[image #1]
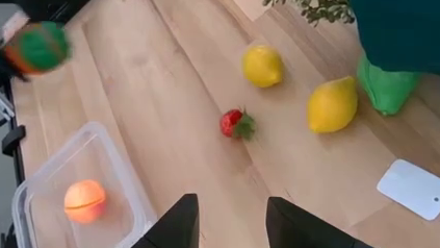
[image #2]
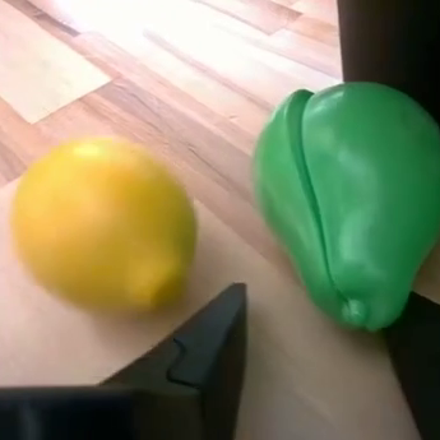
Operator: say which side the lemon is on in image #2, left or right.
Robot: left
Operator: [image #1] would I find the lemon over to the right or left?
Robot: right
